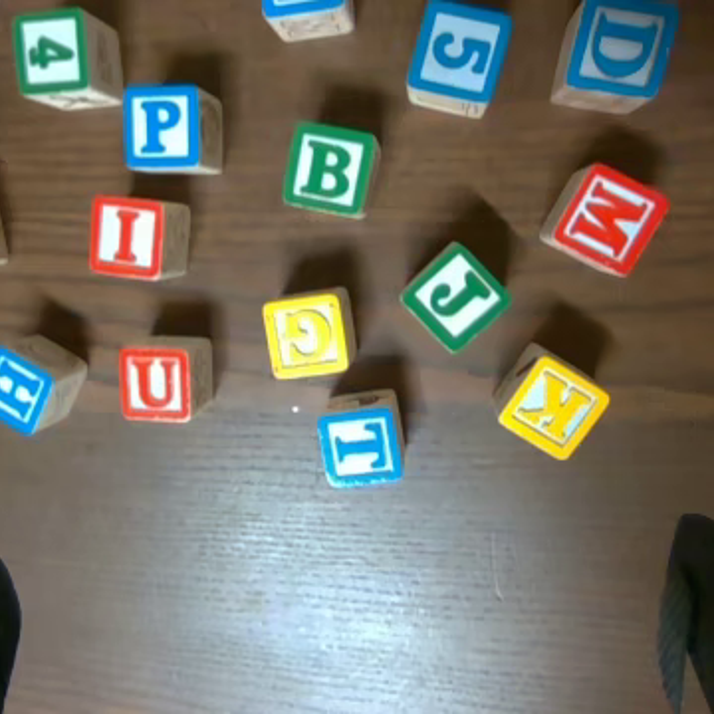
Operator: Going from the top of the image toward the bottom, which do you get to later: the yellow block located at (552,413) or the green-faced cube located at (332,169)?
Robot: the yellow block
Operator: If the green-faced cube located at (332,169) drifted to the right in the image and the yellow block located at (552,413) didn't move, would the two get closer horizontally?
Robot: yes
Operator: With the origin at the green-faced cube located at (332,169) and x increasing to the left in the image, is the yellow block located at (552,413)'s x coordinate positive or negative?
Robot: negative
